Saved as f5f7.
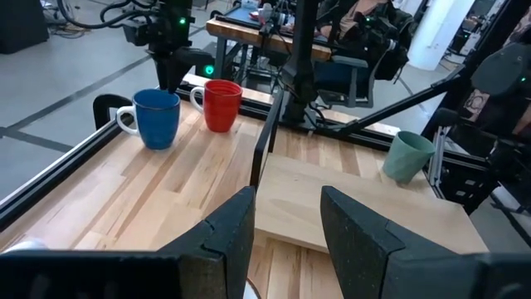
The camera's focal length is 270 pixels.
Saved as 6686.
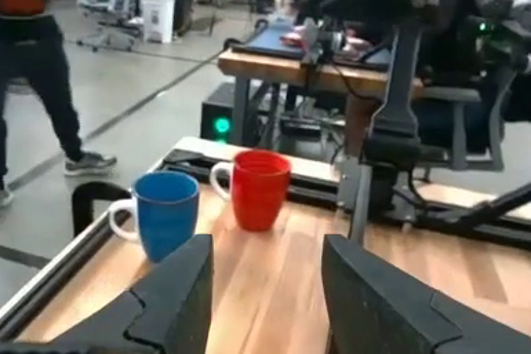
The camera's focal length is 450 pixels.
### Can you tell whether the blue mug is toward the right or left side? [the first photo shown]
left

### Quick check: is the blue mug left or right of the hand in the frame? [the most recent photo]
left

